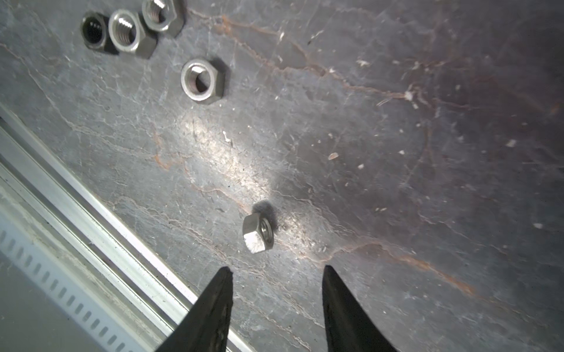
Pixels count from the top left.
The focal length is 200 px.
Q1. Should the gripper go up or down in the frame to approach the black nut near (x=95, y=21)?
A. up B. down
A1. A

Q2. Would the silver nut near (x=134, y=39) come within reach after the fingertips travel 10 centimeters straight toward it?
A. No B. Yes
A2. A

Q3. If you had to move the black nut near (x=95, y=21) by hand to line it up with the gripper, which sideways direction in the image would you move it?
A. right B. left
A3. A

